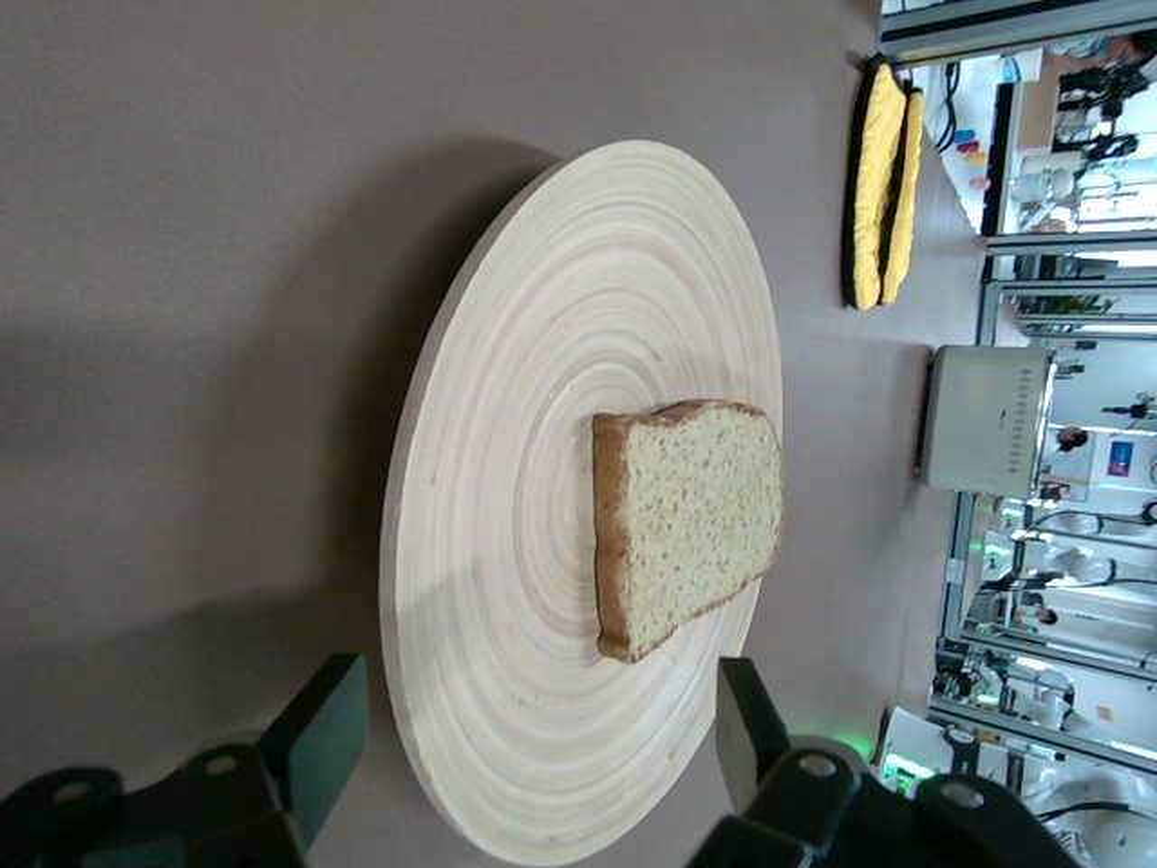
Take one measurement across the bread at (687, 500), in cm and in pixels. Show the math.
Real span ≈ 11.2 cm
Opposite edges: (685, 402), (690, 619)
Apparent span = √((690 - 685)² + (619 - 402)²) = 217 px
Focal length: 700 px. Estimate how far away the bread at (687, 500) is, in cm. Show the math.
Depth = focal length × real span / apparent span = 700 × 11.2 / 217 = 36.1 cm
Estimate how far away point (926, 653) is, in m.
1.63
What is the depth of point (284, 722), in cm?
12.3
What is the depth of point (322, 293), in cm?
21.1
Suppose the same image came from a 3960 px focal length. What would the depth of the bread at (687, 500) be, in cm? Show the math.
Depth = focal length × real span / apparent span = 3960 × 11.2 / 217 = 204.4 cm
